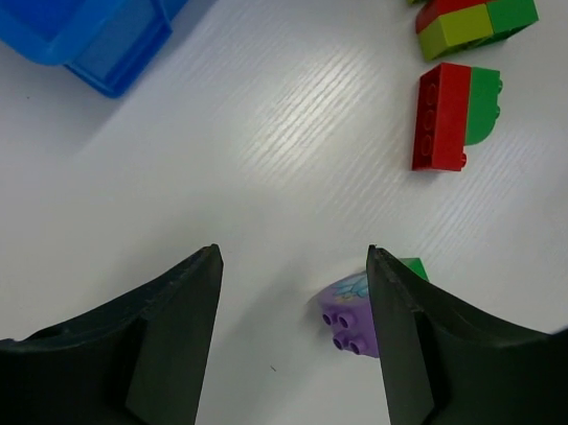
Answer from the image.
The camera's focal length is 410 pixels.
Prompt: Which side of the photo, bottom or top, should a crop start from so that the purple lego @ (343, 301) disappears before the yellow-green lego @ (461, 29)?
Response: Bottom.

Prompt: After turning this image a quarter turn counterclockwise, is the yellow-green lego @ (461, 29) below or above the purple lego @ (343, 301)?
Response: Above.

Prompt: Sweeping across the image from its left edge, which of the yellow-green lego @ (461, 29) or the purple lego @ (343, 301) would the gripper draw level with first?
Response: The purple lego.

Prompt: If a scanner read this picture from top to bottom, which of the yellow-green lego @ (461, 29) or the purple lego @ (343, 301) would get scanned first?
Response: The yellow-green lego.

